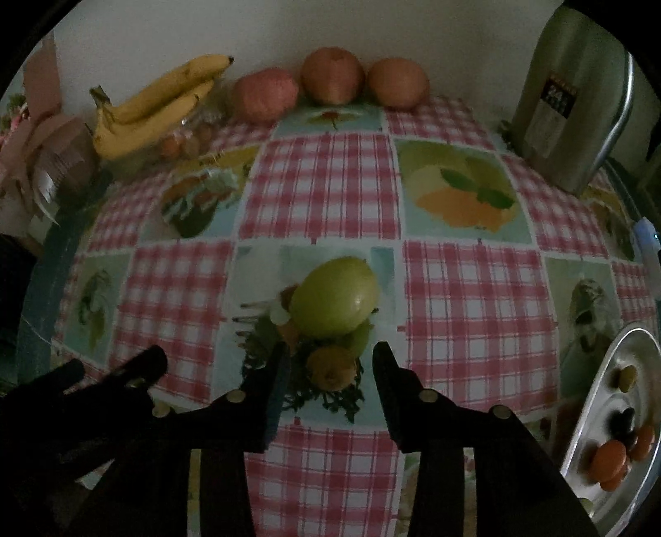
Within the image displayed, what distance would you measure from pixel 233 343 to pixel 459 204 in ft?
0.645

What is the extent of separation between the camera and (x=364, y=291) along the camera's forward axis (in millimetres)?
128

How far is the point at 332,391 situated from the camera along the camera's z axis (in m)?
0.139

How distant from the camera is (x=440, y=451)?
5.2cm

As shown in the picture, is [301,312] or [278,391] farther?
[301,312]

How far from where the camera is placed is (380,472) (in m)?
0.116

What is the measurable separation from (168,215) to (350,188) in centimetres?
17.6

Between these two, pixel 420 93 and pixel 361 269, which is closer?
pixel 361 269

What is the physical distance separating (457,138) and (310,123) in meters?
0.159

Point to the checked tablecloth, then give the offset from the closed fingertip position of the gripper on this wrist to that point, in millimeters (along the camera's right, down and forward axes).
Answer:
(326,186), offset (-3, -114, 64)

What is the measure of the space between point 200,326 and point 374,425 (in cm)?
13.3

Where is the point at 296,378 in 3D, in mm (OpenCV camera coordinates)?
(-20, 57, 144)

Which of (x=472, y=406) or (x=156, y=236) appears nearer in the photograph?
(x=472, y=406)

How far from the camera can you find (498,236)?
16.3cm

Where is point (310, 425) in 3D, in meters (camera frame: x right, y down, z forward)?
(-0.011, 0.084, 0.132)

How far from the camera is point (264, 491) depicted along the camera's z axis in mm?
116

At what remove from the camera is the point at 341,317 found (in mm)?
127

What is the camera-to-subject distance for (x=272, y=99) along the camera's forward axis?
0.217m
